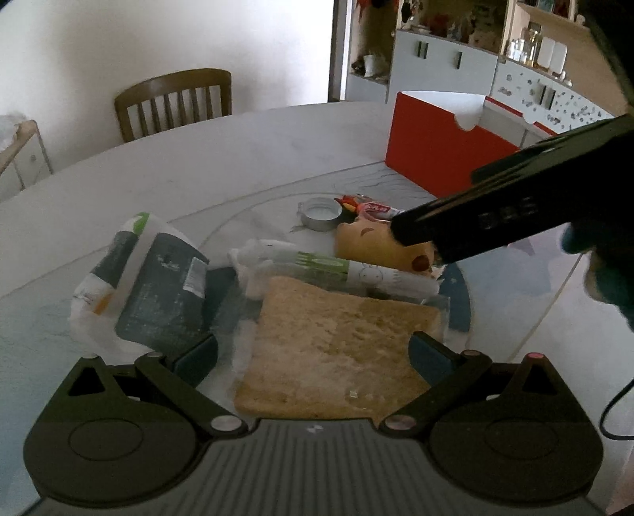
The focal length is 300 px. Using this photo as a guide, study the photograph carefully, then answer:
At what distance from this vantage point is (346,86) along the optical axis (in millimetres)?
2768

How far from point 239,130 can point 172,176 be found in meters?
0.17

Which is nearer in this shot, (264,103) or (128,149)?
(128,149)

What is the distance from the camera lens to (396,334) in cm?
15.6

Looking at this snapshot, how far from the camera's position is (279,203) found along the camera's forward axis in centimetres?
31.8

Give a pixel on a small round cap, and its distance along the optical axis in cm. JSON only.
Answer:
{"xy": [320, 214], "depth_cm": 29.3}

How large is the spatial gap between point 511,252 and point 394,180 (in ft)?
0.57

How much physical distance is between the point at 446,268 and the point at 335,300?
0.485ft

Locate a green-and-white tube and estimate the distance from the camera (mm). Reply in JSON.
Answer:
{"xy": [337, 270], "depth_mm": 198}

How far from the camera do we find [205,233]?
27.8 centimetres

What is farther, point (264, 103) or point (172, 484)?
point (264, 103)

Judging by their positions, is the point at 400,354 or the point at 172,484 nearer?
the point at 172,484

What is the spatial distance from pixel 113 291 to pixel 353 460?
16.2 cm

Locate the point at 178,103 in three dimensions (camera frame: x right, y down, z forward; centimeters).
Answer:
(-52.5, -62.6, 94.5)

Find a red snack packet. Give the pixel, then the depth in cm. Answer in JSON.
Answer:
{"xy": [369, 206], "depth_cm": 28.2}

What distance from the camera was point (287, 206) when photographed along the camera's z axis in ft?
1.03

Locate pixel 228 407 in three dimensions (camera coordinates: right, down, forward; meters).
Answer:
(-0.054, 0.089, 0.167)

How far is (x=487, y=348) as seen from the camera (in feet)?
0.66

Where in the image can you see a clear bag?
[337,349]

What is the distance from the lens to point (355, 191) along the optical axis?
0.34 m

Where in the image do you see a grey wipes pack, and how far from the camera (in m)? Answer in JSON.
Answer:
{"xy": [159, 286], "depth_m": 0.178}

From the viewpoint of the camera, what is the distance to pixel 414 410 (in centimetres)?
6.5

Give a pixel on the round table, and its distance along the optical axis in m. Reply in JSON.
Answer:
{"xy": [198, 179], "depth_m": 0.352}
